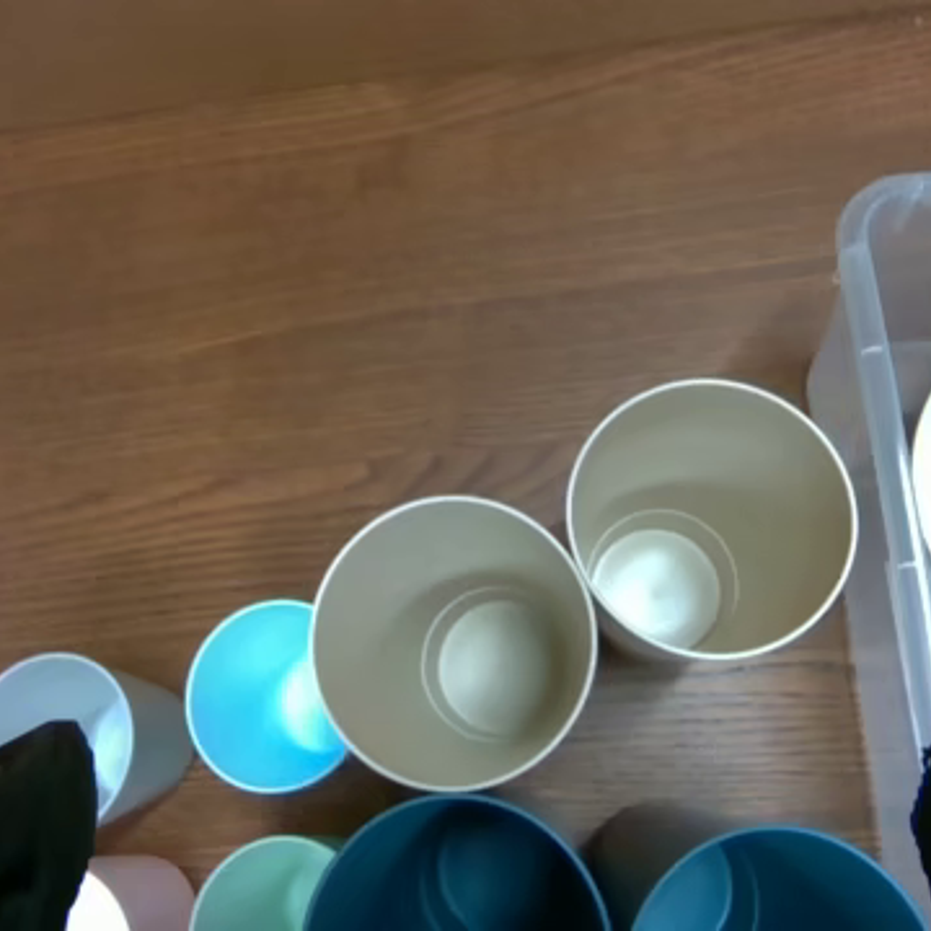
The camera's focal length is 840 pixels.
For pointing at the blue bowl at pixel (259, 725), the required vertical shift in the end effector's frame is down.
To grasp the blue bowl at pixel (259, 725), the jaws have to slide left.
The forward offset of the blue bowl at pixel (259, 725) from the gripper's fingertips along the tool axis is 21.4 centimeters.
